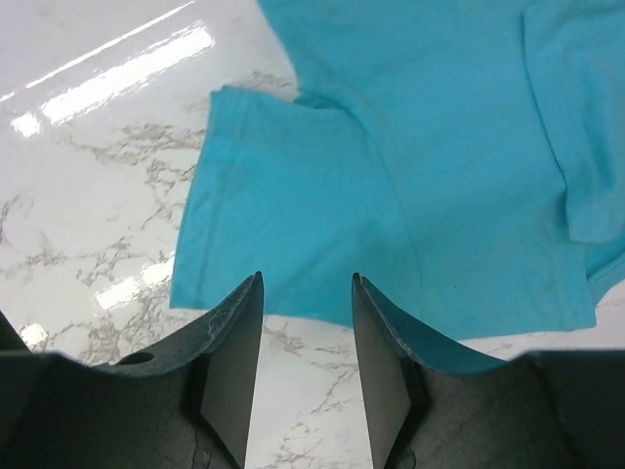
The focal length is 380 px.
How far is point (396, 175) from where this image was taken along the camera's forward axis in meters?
0.259

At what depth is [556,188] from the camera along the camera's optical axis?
0.270m

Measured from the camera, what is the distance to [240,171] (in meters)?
0.247

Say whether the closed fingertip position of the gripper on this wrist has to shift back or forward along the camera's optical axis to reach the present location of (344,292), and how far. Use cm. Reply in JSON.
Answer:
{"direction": "forward", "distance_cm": 12.1}

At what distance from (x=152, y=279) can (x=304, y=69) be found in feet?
0.559

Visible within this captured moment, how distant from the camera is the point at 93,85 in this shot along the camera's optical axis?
232 mm

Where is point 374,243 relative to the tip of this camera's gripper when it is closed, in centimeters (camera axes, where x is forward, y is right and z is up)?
(11.8, 4.6, 1.5)

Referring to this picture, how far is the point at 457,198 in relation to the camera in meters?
0.267

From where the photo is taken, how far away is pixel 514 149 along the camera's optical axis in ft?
0.866

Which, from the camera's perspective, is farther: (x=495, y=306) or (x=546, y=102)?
(x=495, y=306)

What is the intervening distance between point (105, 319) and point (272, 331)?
0.115 m

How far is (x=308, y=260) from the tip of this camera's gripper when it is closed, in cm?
11.6

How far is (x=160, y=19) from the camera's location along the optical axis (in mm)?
228

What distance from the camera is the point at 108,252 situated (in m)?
0.252

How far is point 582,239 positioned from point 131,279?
11.97 inches

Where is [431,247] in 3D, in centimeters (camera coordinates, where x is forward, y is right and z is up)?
(27.1, 8.5, -0.9)

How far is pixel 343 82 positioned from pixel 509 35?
0.379 ft

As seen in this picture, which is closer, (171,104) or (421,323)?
(421,323)

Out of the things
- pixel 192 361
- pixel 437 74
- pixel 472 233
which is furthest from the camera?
pixel 472 233

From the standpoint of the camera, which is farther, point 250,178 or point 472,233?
point 472,233

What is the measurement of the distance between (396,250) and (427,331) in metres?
0.179

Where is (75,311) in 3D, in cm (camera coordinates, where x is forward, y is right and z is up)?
(25.8, -16.0, -5.2)

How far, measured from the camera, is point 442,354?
0.253 feet

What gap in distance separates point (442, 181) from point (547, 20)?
0.403 feet

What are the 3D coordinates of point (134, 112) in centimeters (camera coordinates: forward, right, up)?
(23.7, -11.0, 7.7)

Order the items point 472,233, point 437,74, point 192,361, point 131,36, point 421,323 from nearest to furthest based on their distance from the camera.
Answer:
point 192,361, point 421,323, point 131,36, point 437,74, point 472,233

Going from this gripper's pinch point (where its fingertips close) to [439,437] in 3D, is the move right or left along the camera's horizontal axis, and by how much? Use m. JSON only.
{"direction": "right", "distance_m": 0.022}
